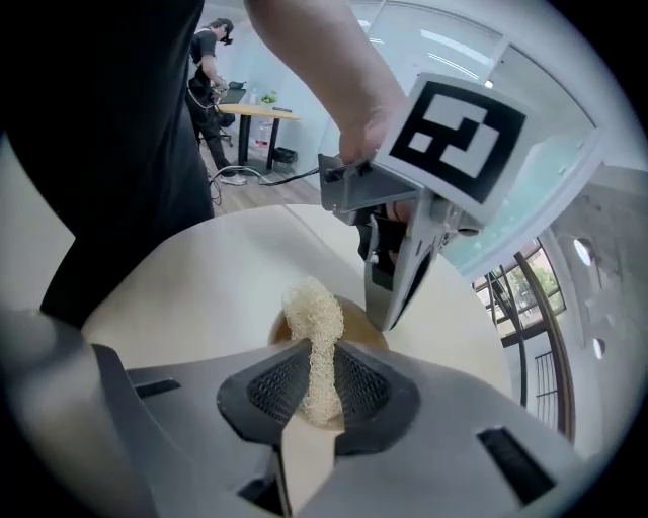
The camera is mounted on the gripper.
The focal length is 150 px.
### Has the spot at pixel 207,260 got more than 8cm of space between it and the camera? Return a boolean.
True

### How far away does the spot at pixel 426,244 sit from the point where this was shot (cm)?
9cm

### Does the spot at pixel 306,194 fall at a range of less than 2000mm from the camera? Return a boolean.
True

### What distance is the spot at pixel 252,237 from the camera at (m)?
0.22m

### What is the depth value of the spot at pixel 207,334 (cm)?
13cm

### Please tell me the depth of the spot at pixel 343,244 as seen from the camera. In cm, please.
28cm

